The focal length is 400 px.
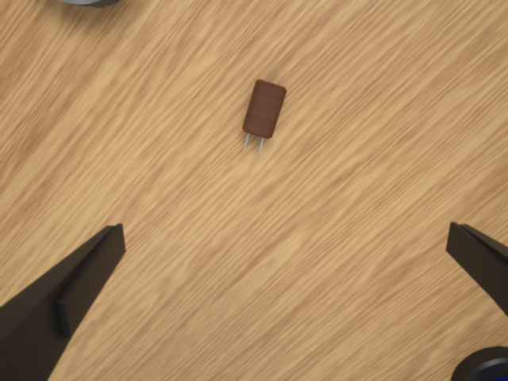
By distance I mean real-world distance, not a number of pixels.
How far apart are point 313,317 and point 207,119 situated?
0.230 m

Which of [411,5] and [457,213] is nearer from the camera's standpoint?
[411,5]

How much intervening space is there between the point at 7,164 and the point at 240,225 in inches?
8.59

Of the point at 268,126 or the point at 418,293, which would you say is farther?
the point at 418,293

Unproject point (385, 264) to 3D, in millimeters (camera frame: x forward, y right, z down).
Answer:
(393, 130, 73)

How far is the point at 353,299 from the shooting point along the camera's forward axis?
40.7 cm

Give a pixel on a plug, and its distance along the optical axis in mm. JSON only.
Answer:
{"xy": [263, 110], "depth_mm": 323}

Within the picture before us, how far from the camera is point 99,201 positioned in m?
0.371

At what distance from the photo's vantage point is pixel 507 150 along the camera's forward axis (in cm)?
35.6

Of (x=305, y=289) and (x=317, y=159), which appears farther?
(x=305, y=289)

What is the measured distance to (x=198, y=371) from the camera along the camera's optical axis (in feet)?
1.433

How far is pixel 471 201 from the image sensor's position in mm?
372

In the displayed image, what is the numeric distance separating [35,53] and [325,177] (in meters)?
0.268

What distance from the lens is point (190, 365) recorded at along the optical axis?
0.434 meters

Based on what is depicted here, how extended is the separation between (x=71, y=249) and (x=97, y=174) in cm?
8.5

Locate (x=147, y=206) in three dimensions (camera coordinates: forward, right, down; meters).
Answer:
(0.373, -0.100, 0.015)

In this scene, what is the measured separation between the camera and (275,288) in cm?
40.2

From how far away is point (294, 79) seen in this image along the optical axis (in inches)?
13.19
